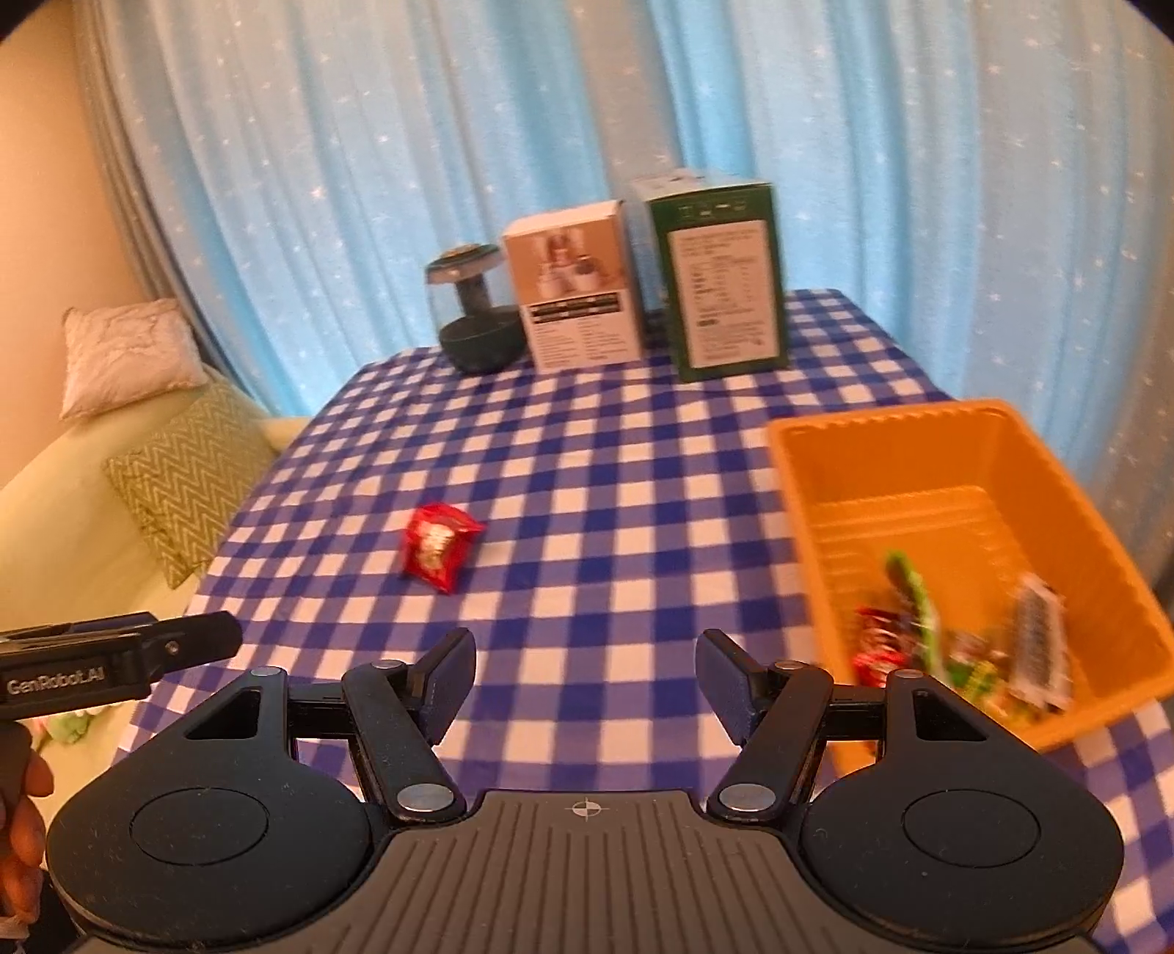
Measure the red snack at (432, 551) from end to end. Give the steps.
Physical size: about 6.3 cm
Opposite edges: (419, 578), (455, 508)
Size in pixels = sqrt((455 - 419)^2 + (578 - 508)^2) = 79 px
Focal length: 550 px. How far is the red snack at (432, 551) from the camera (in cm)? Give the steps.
Depth = focal length * physical size / size in pixels = 550 * 6.3 / 79 = 43.9 cm
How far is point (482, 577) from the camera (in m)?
0.421
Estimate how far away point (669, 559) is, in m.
0.392
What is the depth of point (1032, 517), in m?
0.294
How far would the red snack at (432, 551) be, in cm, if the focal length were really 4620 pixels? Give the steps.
Depth = focal length * physical size / size in pixels = 4620 * 6.3 / 79 = 368.4 cm
